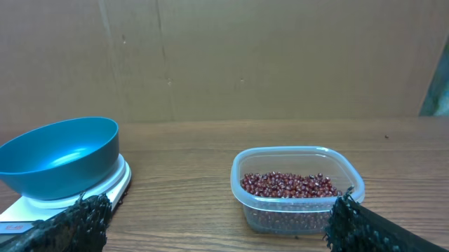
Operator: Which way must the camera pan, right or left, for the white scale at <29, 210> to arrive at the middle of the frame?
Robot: left
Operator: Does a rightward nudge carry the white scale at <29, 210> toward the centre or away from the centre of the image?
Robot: toward the centre
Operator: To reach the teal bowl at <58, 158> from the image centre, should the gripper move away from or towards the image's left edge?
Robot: towards
